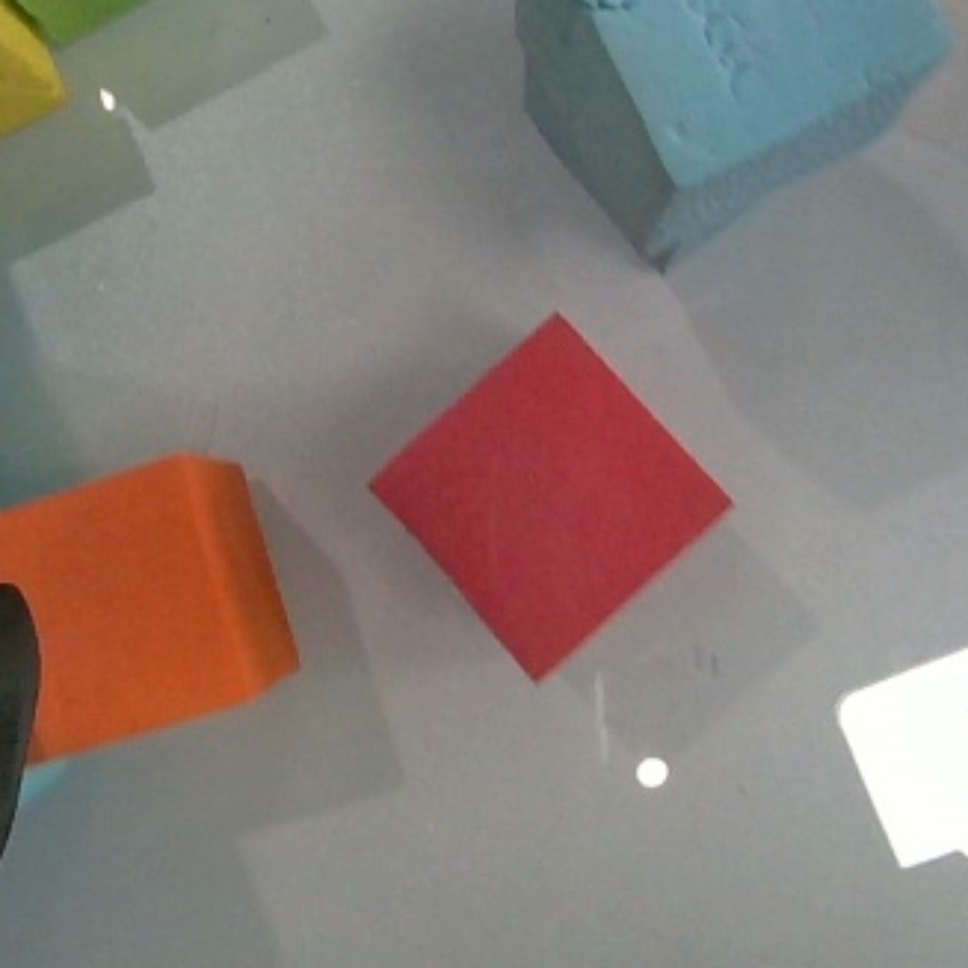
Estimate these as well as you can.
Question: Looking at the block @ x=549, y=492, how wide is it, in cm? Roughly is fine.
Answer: Around 6 cm, I'd say.

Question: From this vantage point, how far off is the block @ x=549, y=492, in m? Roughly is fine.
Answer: Roughly 0.26 m from the viewpoint.

